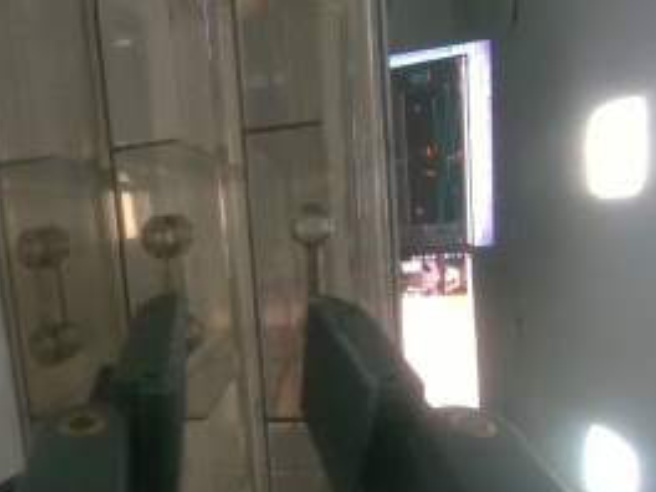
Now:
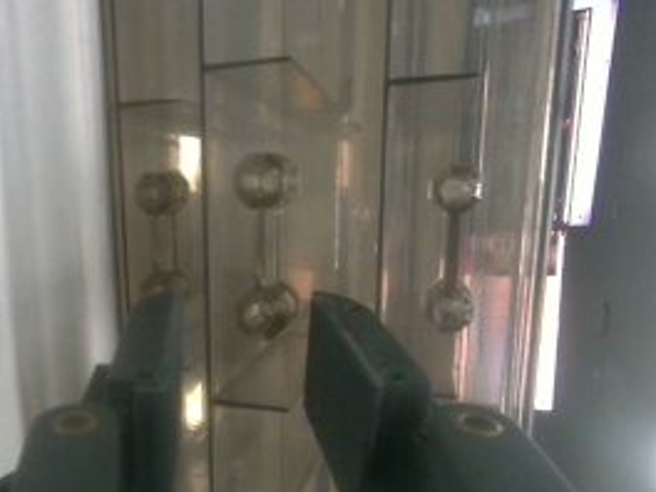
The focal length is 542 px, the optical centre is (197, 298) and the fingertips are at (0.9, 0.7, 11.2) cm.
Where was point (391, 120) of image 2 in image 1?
[250, 165]
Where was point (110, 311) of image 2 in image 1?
[5, 365]
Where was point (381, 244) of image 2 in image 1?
[254, 277]
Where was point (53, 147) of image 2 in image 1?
out of view
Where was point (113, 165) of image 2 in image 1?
out of view
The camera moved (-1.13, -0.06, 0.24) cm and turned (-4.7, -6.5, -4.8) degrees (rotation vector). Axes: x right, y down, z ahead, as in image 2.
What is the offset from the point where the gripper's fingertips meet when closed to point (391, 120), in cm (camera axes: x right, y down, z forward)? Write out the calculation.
Same point in image 1: (250, 165)
Lens distortion: small
Corrected for the turn = (250, 165) rotated by (4.7, 6.5, 4.8) degrees = (329, 122)
Shift in x = 329 − 391 = -62 px
Pixels from centre = 329 − 197 = 132 px
Depth = (focal length × move right − pixels from centre × move ahead) / shift = (542 × (-1.13) − 132 × 0.24) / (-62) = (-612.46 − 31.68) / (-62) = -644.14 / (-62) = 10.4 cm
Right of the camera = (x − centre x) × depth / focal length = (391 − 197) × 10.4 / 542 = 3.7 cm
Down from the camera = (y − centre y) × depth / focal length = (120 − 298) × 10.4 / 542 = -3.4 cm
Offset = (right, down, depth) − fingertips = (3.7, -3.4, 10.4) − (0.9, 0.7, 11.2) = (2.8, -4.1, -0.8) cm
Between the fingers? no
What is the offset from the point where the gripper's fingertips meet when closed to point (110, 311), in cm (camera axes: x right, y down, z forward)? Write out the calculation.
Same point in image 1: (5, 365)
Lens distortion: small
Corrected for the turn = (5, 365) rotated by (4.7, 6.5, 4.8) degrees = (70, 306)
Shift in x = 70 − 110 = -40 px
Pixels from centre = 70 − 197 = -127 px
Depth = (focal length × move right − pixels from centre × move ahead) / shift = (542 × (-1.13) − (-127) × 0.24) / (-40) = (-612.46 − (-30.48)) / (-40) = -581.98 / (-40) = 14.5 cm
Right of the camera = (x − centre x) × depth / focal length = (110 − 197) × 14.5 / 542 = -2.3 cm
Down from the camera = (y − centre y) × depth / focal length = (311 − 298) × 14.5 / 542 = 0.3 cm
Offset = (right, down, depth) − fingertips = (-2.3, 0.3, 14.5) − (0.9, 0.7, 11.2) = (-3.2, -0.4, 3.3) cm
Between the fingers? no
